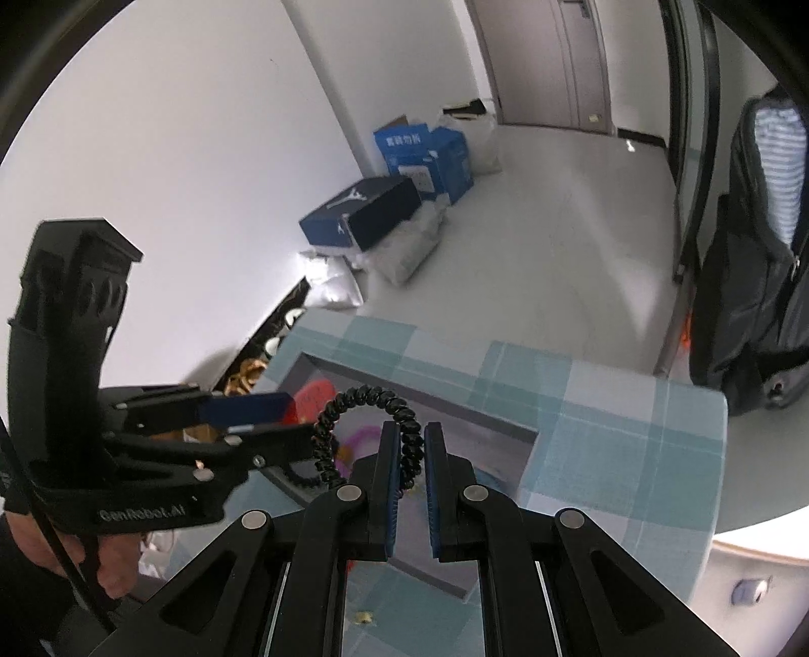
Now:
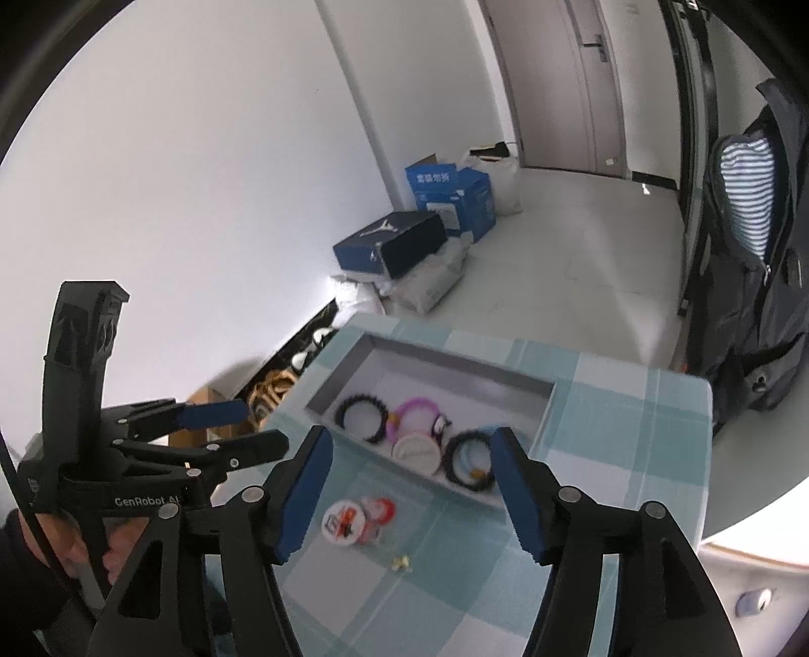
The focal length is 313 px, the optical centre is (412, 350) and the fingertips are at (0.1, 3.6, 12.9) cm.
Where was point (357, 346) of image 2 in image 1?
[298, 365]
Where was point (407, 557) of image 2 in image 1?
[369, 613]
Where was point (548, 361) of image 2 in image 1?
[533, 371]
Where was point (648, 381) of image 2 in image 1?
[655, 399]
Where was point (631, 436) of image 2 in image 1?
[632, 474]
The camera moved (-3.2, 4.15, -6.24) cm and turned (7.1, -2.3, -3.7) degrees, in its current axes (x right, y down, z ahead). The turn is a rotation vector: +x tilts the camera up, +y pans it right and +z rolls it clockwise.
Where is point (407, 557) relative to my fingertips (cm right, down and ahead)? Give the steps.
Match in image 1: (369, 613)
Lens distortion: too large to triangulate
Estimated depth ≈ 19.6 cm
Right of the camera ≈ -0.4 cm
Down from the camera ≈ 15.5 cm
From the fingertips = (right, down, depth) - fingertips = (-0.4, 15.5, 19.6) - (0.1, 3.6, 12.9) = (-0.5, 11.9, 6.7) cm
Would the fingertips close on that exact spot? no
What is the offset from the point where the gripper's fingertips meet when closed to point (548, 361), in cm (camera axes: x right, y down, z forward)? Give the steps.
Match in image 1: (533, 371)
Lens distortion: small
With the camera's turn undone = (533, 371) rotated by (-7.1, 2.3, 3.7) degrees = (547, 420)
Parallax in y = 420 - 361 = 59 px
Pixels from centre = 420 - 350 = 70 px
Depth = (focal length × move down - pixels from centre × move ahead) / parallax = (313 × 4.15 - 70 × (-6.24)) / 59 = (1298.95 - (-436.8)) / 59 = 1735.75 / 59 = 29.4 cm
Right of the camera ≈ 13.7 cm
Down from the camera ≈ 1.1 cm
From the fingertips = (right, down, depth) - fingertips = (13.7, 1.1, 29.4) - (0.1, 3.6, 12.9) = (13.6, -2.5, 16.5) cm
Would the fingertips close on that exact spot? no
